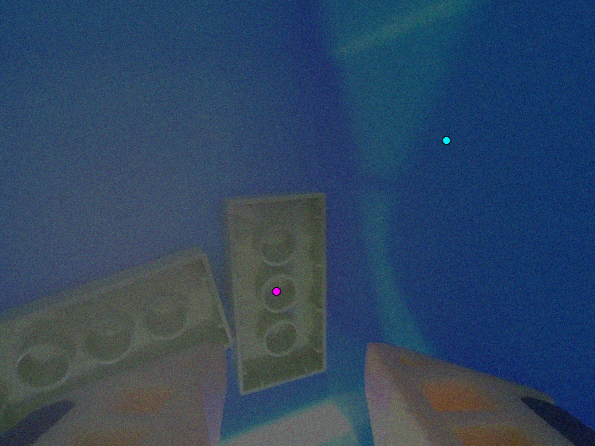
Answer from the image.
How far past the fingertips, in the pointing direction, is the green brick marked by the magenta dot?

3.1 centimeters

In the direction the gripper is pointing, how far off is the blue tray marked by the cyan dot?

0.6 centimeters

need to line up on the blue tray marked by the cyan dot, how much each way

right 3.1 centimeters, then up 5.5 centimeters

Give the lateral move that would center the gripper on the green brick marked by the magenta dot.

left 0.6 centimeters

